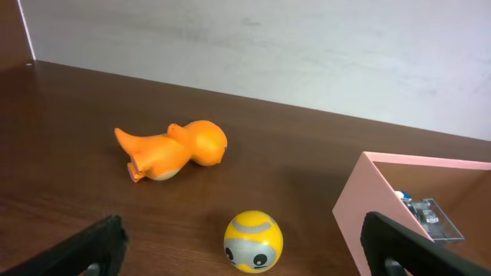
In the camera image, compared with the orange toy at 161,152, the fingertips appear lower.
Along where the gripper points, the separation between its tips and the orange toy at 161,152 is 19.6 cm.
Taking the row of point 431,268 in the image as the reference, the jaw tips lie above it.
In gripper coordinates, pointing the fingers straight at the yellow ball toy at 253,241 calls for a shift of 0.7 cm right and 11.0 cm down.
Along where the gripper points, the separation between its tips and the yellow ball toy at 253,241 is 9.1 cm.
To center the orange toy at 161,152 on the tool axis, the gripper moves 10.5 cm left and 7.8 cm down.
